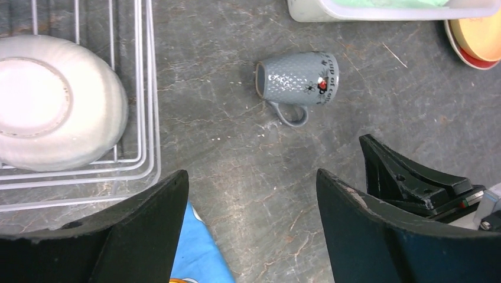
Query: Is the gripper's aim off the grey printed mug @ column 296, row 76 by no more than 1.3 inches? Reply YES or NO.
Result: NO
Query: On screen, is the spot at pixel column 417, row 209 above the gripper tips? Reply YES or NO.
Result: NO
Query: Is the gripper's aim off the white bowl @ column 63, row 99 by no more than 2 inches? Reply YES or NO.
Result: NO
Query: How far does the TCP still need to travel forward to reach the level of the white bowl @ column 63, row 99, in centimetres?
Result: 5.9 centimetres
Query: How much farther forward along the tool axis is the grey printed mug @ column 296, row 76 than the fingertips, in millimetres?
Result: 163 millimetres
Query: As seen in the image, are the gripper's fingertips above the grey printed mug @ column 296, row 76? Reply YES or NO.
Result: NO
